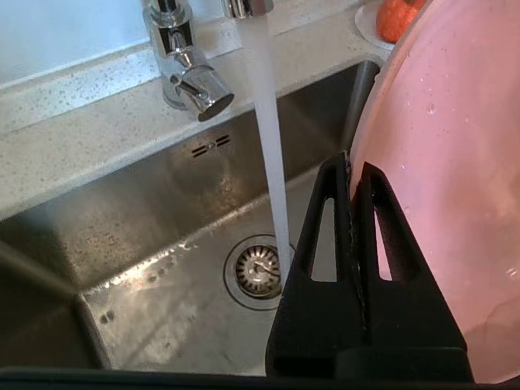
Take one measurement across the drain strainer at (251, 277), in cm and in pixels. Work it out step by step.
Actual size ≈ 11.3 cm
Opposite edges: (248, 238), (254, 309)
Size in pixels = √((254 − 248)² + (309 − 238)²) = 71 px
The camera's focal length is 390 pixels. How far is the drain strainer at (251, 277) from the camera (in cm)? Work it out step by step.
Depth = focal length × actual size / size in pixels = 390 × 11.3 / 71 = 62.1 cm
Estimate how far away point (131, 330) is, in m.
0.537
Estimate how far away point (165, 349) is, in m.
0.530
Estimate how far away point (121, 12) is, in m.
0.396
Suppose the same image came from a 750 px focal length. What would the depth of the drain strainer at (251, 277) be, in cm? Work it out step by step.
Depth = focal length × actual size / size in pixels = 750 × 11.3 / 71 = 119.4 cm
